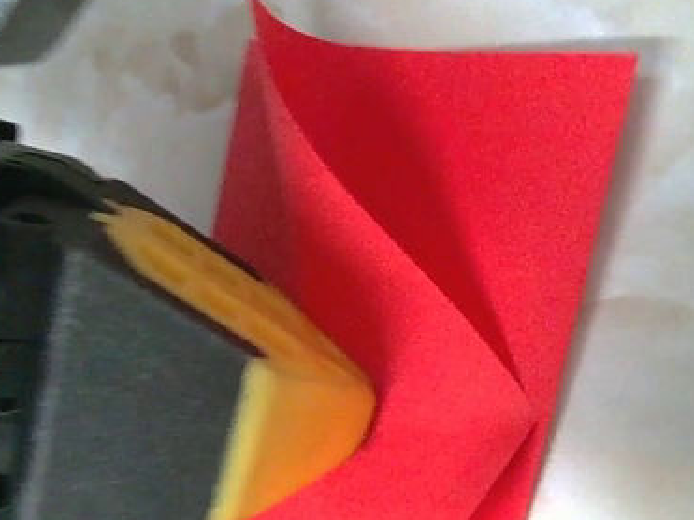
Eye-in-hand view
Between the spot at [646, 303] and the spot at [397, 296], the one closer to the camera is the spot at [646, 303].
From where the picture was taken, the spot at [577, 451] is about 0.126 m away.
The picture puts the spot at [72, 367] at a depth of 0.113 m.
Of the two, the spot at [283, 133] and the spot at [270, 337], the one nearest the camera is the spot at [270, 337].
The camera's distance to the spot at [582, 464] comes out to 0.126 m.
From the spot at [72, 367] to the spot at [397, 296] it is 0.064 m.
